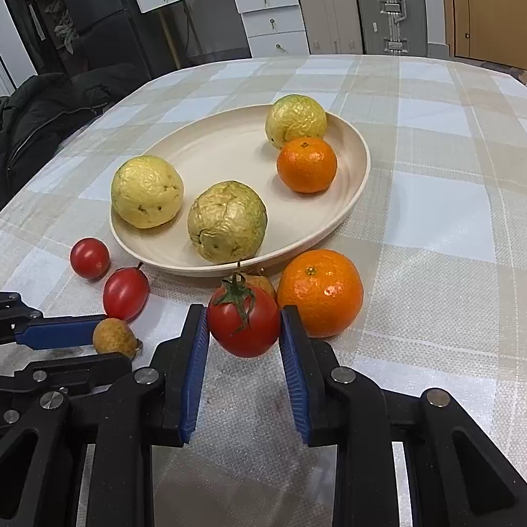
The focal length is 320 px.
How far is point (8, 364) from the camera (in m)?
0.188
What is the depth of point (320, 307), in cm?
13.6
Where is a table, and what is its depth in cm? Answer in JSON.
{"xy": [487, 243], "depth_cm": 16.3}
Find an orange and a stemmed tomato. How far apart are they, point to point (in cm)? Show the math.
Orange: pixel (319, 293), depth ≈ 13.8 cm
Stemmed tomato: pixel (243, 322), depth ≈ 11.4 cm
Difference across the image ≈ 3.5 cm
Depth difference = 13.8 - 11.4 = 2.4 cm
Total distance = √(difference across the image² + depth difference²) = √(3.5² + 2.4²) = 4.2 cm
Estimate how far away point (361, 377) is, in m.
0.076
